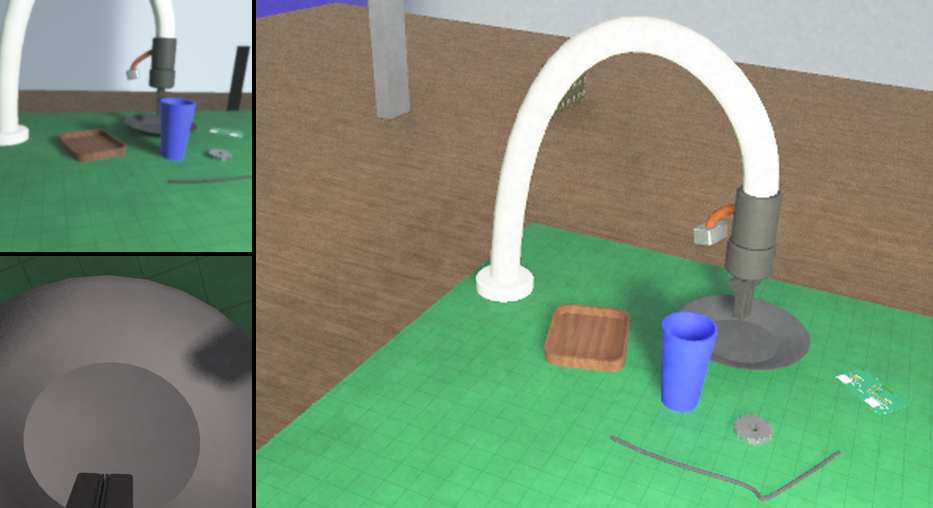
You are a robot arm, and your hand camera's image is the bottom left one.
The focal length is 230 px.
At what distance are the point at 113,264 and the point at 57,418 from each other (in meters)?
0.093

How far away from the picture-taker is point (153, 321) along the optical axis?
0.365ft

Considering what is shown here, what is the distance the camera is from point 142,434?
0.140 meters

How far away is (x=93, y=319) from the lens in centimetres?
11.2

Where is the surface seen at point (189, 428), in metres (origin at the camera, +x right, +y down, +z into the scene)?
(0.039, 0.029, 0.138)

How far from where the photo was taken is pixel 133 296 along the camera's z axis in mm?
104

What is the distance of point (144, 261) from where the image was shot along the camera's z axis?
11.9cm

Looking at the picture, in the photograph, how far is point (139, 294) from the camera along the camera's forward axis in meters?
0.103

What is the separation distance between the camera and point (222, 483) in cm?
14.0

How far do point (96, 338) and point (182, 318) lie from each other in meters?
0.045

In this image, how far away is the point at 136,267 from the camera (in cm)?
11.9

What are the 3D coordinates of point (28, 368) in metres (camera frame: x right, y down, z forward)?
(-0.053, -0.007, 0.125)

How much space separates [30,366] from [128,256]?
3.08 inches

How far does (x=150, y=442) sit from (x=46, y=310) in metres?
0.095

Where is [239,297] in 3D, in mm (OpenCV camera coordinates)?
(62, -46, 122)

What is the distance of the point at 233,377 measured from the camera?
0.384 feet
